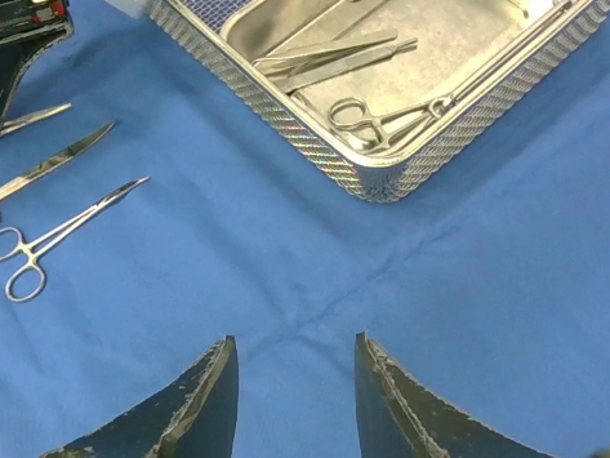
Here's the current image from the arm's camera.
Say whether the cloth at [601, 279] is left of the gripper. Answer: no
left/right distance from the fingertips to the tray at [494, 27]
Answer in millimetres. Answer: Roughly 146 millimetres to the right.
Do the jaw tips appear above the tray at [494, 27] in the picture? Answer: No.
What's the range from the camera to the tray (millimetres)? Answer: Approximately 415 millimetres.
